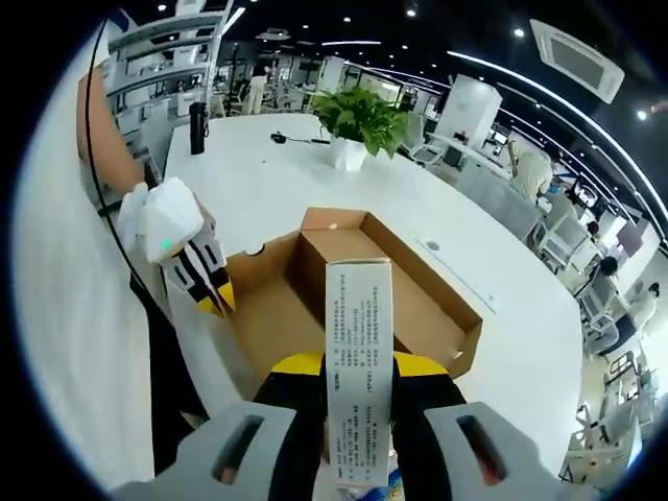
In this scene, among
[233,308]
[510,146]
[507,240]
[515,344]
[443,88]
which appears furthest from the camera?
[443,88]

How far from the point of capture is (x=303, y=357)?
9.6 centimetres

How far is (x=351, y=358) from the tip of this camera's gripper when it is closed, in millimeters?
47

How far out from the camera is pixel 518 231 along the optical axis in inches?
37.84

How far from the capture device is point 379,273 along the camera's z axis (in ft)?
0.288

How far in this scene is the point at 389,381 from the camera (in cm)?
8.2

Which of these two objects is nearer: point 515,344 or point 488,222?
point 515,344

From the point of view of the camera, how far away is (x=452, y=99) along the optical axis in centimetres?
396.7

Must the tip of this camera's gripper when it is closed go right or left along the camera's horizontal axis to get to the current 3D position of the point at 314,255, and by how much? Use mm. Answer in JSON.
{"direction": "left", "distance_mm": 64}

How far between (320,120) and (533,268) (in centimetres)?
100.7

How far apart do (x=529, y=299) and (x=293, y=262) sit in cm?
68.7

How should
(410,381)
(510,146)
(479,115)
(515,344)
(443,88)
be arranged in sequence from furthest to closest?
(443,88) → (479,115) → (510,146) → (515,344) → (410,381)

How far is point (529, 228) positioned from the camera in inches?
35.34

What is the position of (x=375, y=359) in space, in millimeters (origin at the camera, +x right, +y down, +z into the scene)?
(10, 42, 82)

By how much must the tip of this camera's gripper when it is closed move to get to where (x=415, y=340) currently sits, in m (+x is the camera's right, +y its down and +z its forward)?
(0.071, 0.052, 0.126)

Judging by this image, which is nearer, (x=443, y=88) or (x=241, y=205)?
(x=241, y=205)

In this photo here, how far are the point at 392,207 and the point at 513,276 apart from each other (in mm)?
462

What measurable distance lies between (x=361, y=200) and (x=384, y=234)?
0.267 meters

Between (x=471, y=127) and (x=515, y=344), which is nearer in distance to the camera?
(x=515, y=344)

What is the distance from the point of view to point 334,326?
0.086 m

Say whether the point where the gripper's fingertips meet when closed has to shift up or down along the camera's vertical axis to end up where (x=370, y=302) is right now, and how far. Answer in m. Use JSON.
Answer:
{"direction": "up", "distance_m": 0.037}

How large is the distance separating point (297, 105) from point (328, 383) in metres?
5.244

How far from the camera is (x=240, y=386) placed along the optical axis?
0.230m

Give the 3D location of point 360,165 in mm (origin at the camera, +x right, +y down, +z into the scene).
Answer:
(40, -357, 822)

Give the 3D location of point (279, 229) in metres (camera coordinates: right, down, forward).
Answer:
(-0.159, -0.059, 0.470)

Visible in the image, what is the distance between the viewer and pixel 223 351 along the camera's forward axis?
0.846 ft

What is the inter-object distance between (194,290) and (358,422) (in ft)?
0.800
